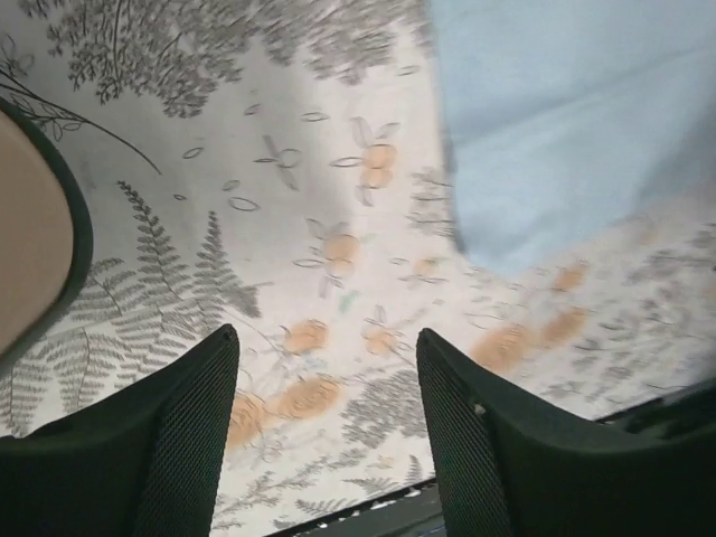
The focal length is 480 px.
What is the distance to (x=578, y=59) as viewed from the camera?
0.174m

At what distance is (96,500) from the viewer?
0.058m

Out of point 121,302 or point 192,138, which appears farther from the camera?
point 121,302

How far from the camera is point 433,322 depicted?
0.226 meters

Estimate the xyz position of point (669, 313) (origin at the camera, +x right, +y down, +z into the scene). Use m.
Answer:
(0.197, 0.029, 0.311)

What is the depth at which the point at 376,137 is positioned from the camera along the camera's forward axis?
160mm

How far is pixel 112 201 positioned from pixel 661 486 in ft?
0.468

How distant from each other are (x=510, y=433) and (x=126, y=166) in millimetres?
121

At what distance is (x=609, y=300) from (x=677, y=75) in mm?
123

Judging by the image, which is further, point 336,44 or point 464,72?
point 464,72

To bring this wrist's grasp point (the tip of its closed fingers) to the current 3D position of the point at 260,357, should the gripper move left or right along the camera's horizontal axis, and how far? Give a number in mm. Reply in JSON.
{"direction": "left", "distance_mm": 31}

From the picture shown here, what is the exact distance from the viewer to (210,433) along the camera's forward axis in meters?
0.112

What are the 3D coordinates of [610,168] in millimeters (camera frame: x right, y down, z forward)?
(109, -43, 212)

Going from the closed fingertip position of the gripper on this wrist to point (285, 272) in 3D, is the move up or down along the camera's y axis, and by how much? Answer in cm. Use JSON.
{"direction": "up", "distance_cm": 1.9}

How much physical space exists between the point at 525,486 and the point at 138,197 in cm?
12.6

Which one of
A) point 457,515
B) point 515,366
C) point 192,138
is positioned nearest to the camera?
point 457,515

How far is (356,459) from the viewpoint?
0.884 ft

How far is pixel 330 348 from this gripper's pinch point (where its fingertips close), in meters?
0.063

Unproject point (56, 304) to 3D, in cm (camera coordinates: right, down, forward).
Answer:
(-6.5, 0.8, 10.0)

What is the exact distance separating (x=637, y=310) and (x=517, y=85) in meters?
0.188

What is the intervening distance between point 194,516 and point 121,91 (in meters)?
0.106

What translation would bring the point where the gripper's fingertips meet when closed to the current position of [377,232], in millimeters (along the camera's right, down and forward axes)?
(16, -34, 34)

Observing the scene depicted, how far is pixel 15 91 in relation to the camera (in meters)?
0.114

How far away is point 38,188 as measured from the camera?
0.097m

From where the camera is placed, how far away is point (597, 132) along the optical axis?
0.648 feet

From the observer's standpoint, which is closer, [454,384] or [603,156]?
[454,384]

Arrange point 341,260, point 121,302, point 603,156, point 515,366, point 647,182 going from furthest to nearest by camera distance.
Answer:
point 515,366
point 647,182
point 603,156
point 341,260
point 121,302
